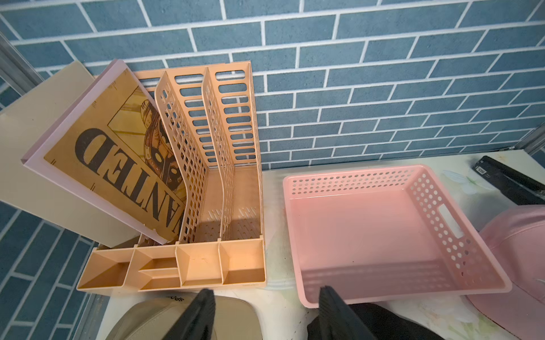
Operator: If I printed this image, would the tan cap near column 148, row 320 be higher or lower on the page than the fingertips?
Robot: The tan cap near column 148, row 320 is lower in the image.
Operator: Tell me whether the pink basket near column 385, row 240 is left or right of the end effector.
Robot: Confirmed: right.
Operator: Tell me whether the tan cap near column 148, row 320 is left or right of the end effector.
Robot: Confirmed: left.
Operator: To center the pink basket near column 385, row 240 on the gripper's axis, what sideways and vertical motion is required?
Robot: Go 27.0 centimeters right and 21.8 centimeters down.
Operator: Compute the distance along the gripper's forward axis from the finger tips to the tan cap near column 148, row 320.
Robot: Estimated 10.4 centimeters.
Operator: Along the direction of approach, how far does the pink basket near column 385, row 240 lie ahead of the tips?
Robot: 26.9 centimeters forward.
